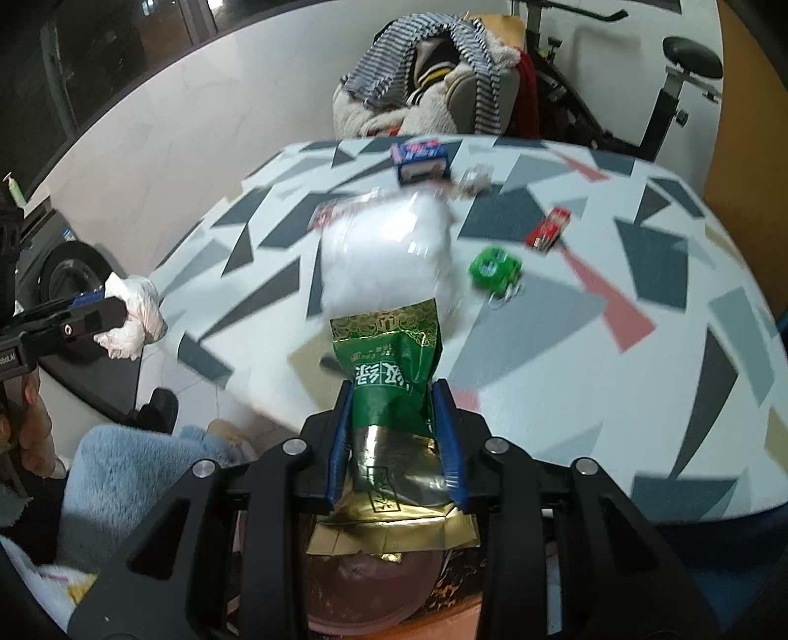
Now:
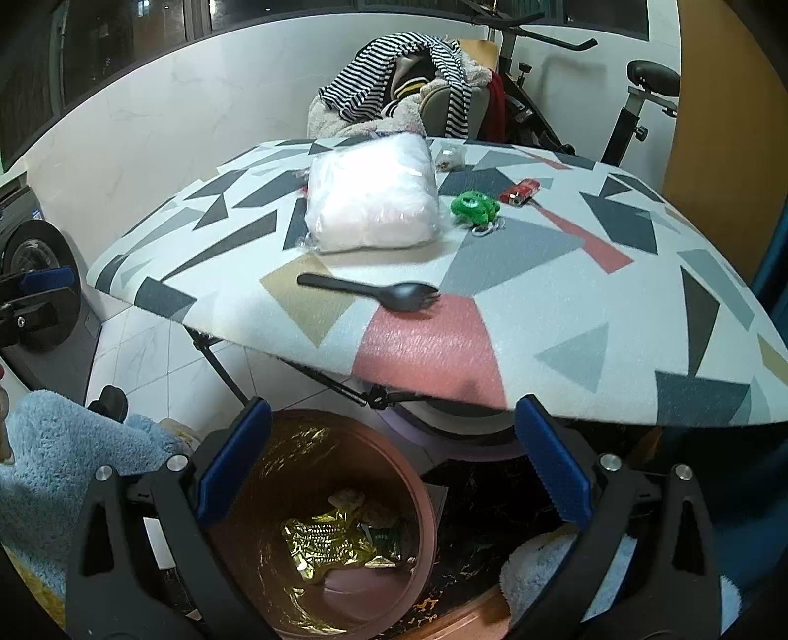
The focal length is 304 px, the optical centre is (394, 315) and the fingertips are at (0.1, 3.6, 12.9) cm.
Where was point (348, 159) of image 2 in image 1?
[359, 232]
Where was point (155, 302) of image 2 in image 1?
[195, 364]
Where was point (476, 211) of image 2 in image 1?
[494, 279]
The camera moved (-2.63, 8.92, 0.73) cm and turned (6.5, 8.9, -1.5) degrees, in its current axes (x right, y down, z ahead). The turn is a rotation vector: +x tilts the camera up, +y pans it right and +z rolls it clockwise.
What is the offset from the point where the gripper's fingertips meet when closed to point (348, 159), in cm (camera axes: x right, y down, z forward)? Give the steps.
Match in image 1: (359, 232)
Lens distortion: too large to triangulate
Estimated depth ≈ 22.3 cm
Right of the camera ≈ -3.8 cm
Down from the camera ≈ -12.8 cm
Offset = (right, down, depth) - fingertips = (-3.8, -12.8, 22.3) - (0.1, 3.6, 12.9) = (-3.9, -16.4, 9.4) cm
Between the fingers? no
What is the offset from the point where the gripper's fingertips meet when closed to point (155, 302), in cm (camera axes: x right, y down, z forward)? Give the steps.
Match in image 1: (195, 364)
Lens distortion: too large to triangulate
Estimated depth ≈ 22.7 cm
Right of the camera ≈ -23.2 cm
Down from the camera ≈ -1.3 cm
Offset = (right, down, depth) - fingertips = (-23.2, -1.3, 22.7) - (0.1, 3.6, 12.9) = (-23.3, -4.9, 9.8) cm
Between the fingers? no
